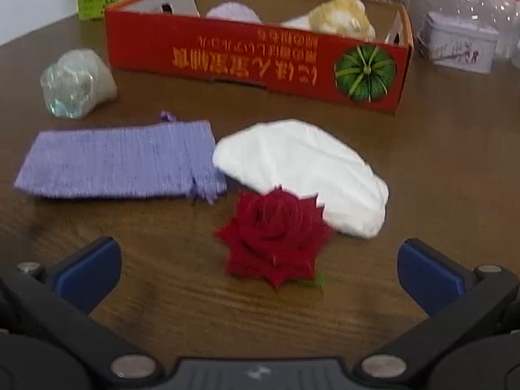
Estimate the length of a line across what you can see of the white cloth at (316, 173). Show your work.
True span ≈ 11.0 cm
Edges: (234, 133), (385, 207)
Span in the image = √((385 - 234)² + (207 - 133)²) = 168 px
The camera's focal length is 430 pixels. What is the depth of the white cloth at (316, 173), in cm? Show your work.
Distance = focal length × true span / span in the image = 430 × 11.0 / 168 = 28.2 cm
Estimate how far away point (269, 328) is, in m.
0.193
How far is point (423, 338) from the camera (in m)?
0.063
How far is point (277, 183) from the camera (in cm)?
25.7
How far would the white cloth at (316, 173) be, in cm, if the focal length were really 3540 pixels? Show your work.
Distance = focal length × true span / span in the image = 3540 × 11.0 / 168 = 231.8 cm
